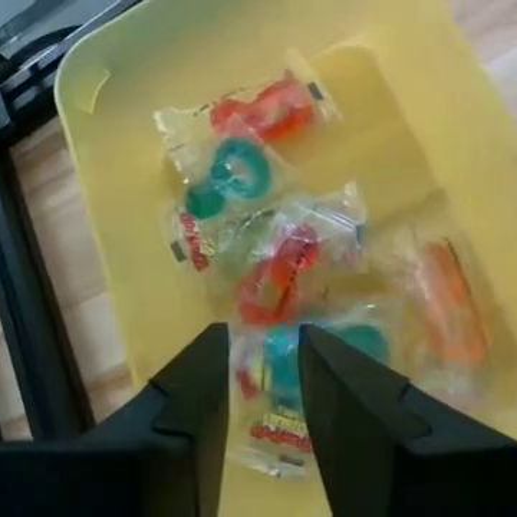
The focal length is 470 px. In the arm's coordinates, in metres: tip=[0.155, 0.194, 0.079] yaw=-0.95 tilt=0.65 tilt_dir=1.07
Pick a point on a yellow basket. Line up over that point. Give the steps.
Yellow basket: at (506, 216)
Going straight down, the gripper lands at: (315, 353)
Offset right in the image ≈ 0.073 m
Offset up in the image ≈ 0.049 m
Image right, in the arm's axes = (cos(yaw), sin(yaw)) = (cos(-0.95), sin(-0.95)) = (0.582, -0.813)
Image up, in the arm's axes = (-sin(yaw), cos(yaw)) = (0.813, 0.582)
Move = offset right × image right + offset up × image up = 0.073 × (0.582, -0.813) + 0.049 × (0.813, 0.582) = (0.082, -0.031) m
Target = tip + move = (0.155, 0.194) + (0.082, -0.031) = (0.237, 0.163) m
Distance to move = √(0.082² + (-0.031)²) = 0.088 m
Lined up to begin with (within 0.02 m)? 0.088 ≥ 0.02, so no
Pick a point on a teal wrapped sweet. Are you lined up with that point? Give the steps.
Teal wrapped sweet: at (283, 358)
Going straight down, the gripper lands at: (315, 353)
Offset right in the image ≈ -0.009 m
Offset up in the image ≈ -0.002 m
Image right, in the arm's axes = (cos(yaw), sin(yaw)) = (cos(-0.95), sin(-0.95)) = (0.582, -0.813)
Image up, in the arm's axes = (-sin(yaw), cos(yaw)) = (0.813, 0.582)
Move = offset right × image right + offset up × image up = -0.009 × (0.582, -0.813) + (-0.002) × (0.813, 0.582) = (-0.007, 0.006) m
Target = tip + move = (0.155, 0.194) + (-0.007, 0.006) = (0.148, 0.200) m
Distance to move = √((-0.007)² + 0.006²) = 0.009 m
Lined up (within 0.02 m)? 0.009 < 0.02, so yes
